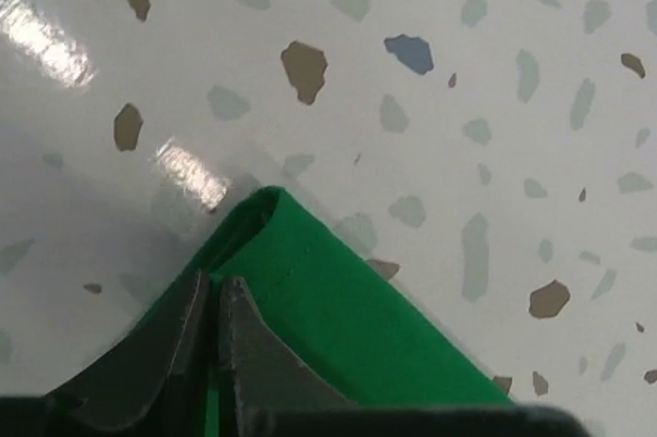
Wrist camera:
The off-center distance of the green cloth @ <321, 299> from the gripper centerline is 1.3 in right.
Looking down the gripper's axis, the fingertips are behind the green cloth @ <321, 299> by 1.0 in.
